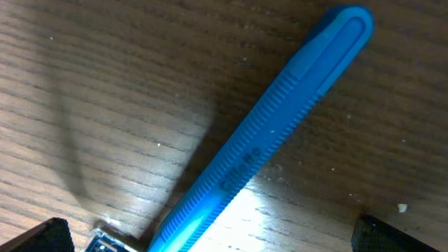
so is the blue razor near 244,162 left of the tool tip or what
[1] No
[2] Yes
1
